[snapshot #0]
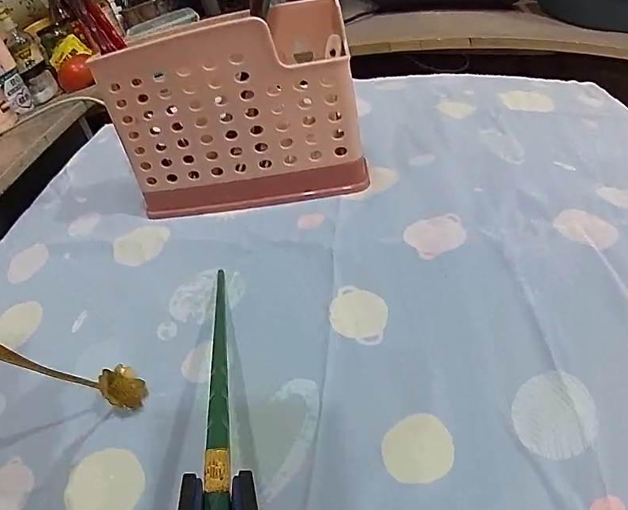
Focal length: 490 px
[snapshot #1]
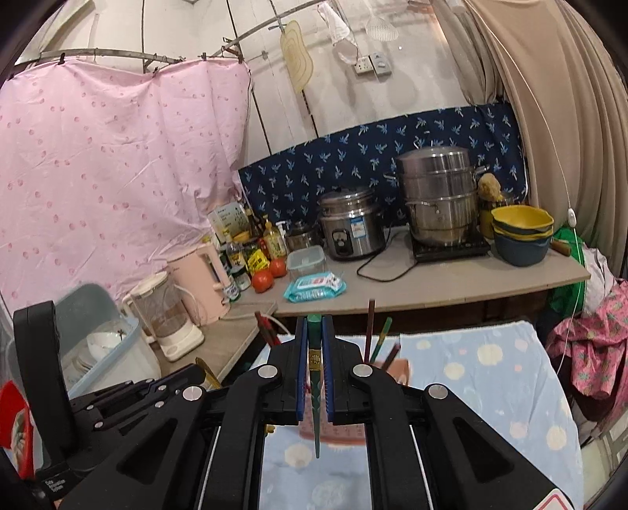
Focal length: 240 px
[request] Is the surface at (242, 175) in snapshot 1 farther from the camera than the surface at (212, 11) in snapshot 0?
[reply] yep
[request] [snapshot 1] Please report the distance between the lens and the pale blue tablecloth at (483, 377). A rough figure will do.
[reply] 14 inches
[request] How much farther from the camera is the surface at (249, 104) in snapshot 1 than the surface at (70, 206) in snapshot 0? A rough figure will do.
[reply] 27 inches
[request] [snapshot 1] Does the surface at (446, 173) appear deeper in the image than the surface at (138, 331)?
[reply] yep
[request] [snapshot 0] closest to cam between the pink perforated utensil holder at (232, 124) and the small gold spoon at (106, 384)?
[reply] the small gold spoon
